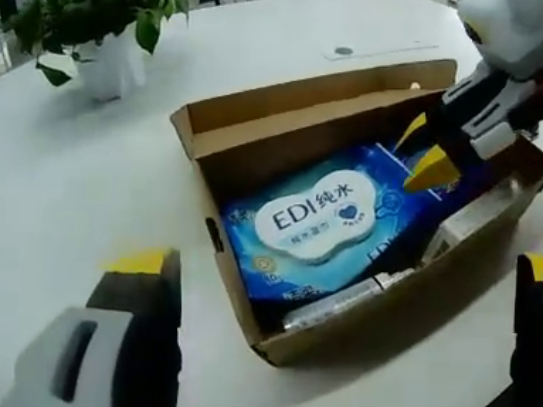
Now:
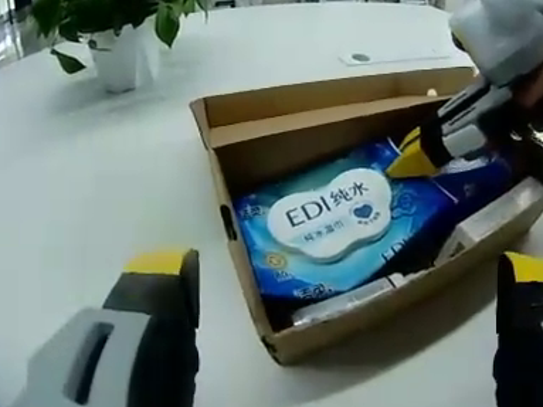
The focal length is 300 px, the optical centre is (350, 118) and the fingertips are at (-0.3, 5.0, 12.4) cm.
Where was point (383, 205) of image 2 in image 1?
[368, 205]
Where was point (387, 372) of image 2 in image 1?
[375, 371]
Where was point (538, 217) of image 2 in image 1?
[523, 212]
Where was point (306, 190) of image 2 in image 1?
[292, 193]
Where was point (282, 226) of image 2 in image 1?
[269, 229]
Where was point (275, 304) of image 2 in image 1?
[265, 307]
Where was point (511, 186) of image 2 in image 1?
[495, 181]
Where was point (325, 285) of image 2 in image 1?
[313, 287]
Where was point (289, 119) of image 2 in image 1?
[273, 122]
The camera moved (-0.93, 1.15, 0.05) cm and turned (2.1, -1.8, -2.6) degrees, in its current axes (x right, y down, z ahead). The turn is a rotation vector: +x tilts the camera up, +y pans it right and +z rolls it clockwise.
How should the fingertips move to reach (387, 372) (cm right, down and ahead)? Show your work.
In image 1: (375, 371)
Lens distortion: too large to triangulate
Depth by eye ≈ 15.9 cm
Right of the camera ≈ 2.7 cm
Down from the camera ≈ 18.5 cm
From the fingertips = (right, down, depth) − fingertips = (2.7, 18.5, 15.9) − (-0.3, 5.0, 12.4) = (3.0, 13.5, 3.5) cm
Is that point where the fingertips would close? no
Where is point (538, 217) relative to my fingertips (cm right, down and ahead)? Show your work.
In image 1: (523, 212)
Lens distortion: too large to triangulate
Depth by eye ≈ 26.6 cm
Right of the camera ≈ 20.4 cm
Down from the camera ≈ 10.8 cm
From the fingertips = (right, down, depth) − fingertips = (20.4, 10.8, 26.6) − (-0.3, 5.0, 12.4) = (20.7, 5.8, 14.2) cm
Is that point where the fingertips would close? no
